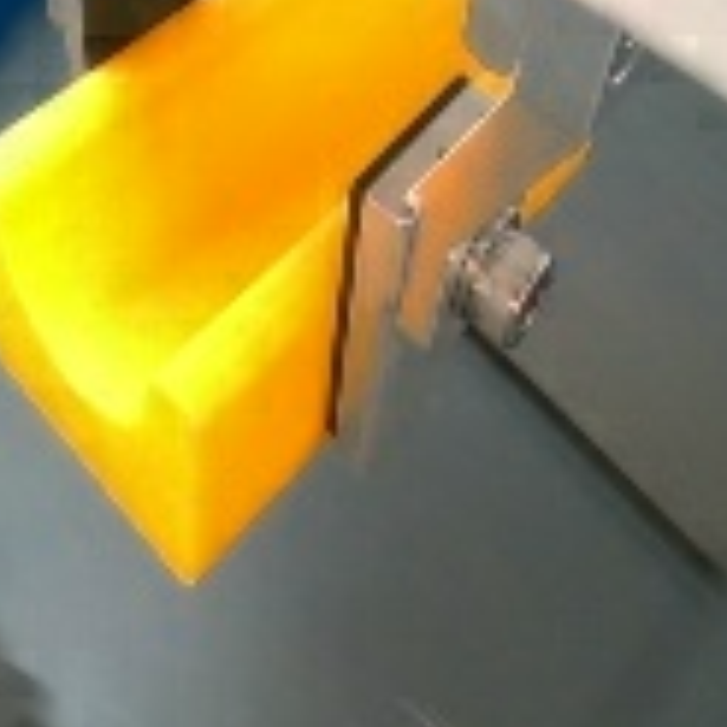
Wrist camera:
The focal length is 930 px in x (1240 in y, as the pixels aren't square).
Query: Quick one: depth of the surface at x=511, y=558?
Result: 34.5 cm
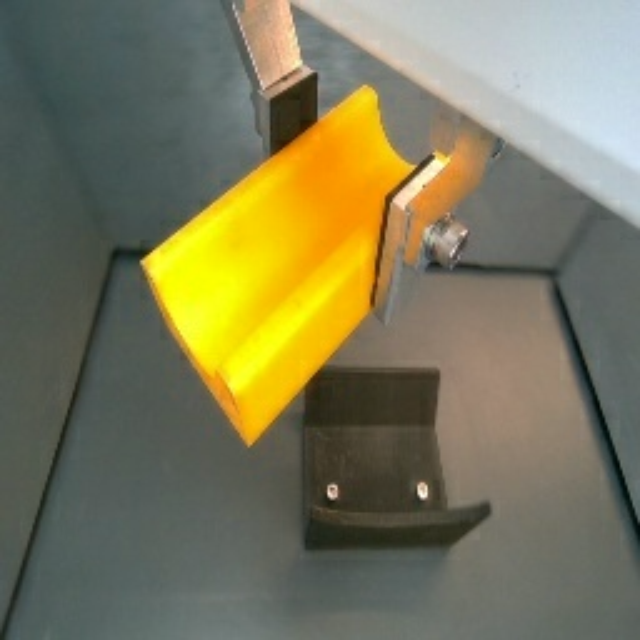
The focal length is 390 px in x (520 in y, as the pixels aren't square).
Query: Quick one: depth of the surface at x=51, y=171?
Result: 37.5 cm
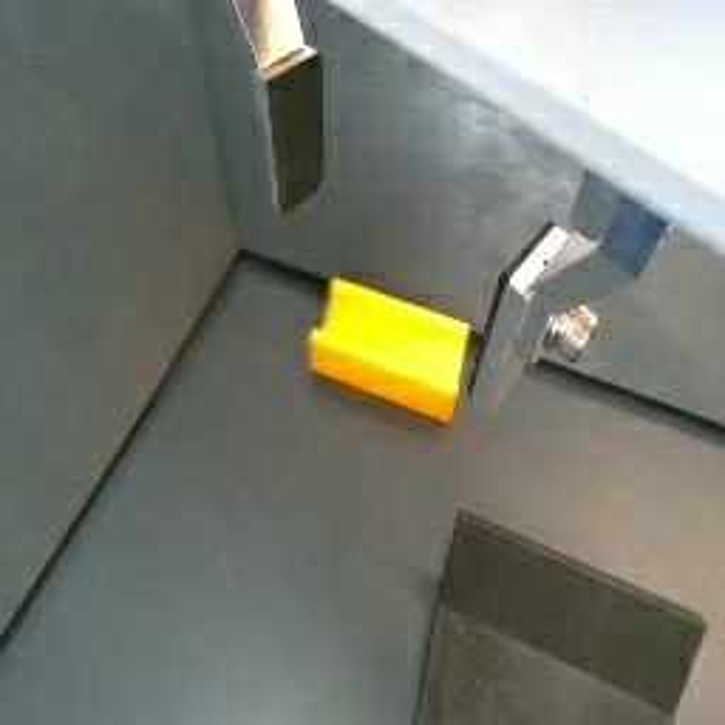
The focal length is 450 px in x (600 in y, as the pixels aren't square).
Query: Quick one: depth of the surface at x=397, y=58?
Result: 32.2 cm
